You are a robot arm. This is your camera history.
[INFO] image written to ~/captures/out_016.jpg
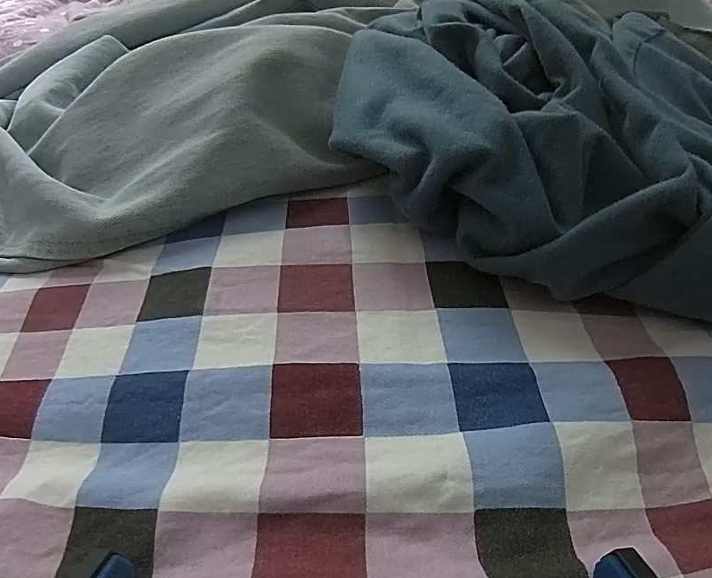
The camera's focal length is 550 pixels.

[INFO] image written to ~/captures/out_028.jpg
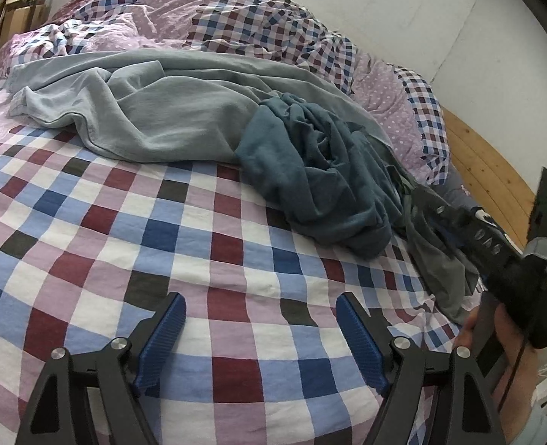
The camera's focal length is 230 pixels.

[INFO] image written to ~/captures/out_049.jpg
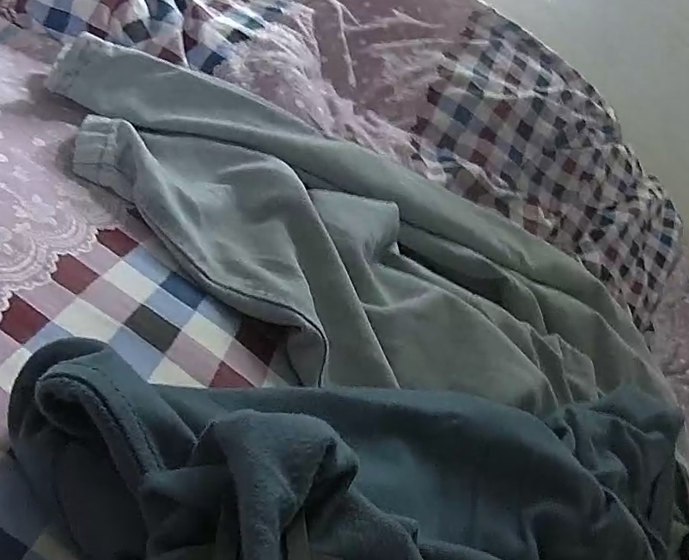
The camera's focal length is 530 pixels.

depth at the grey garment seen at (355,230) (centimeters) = 38.6
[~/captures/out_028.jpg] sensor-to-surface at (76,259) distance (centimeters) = 10.3
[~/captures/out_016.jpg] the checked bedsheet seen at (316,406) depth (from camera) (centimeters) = 14.4
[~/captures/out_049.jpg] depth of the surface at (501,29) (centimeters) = 76.8
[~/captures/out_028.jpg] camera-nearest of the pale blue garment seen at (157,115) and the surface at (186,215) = surface at (186,215)
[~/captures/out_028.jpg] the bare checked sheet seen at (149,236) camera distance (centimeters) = 14.6
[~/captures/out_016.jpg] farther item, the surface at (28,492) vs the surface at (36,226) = surface at (36,226)
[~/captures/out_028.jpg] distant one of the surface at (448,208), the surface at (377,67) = surface at (377,67)
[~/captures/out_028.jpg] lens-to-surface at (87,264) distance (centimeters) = 10.5
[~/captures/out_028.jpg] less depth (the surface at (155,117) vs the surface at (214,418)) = surface at (214,418)
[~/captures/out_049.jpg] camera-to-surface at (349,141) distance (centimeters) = 48.8
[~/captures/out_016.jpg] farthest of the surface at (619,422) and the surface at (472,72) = surface at (472,72)
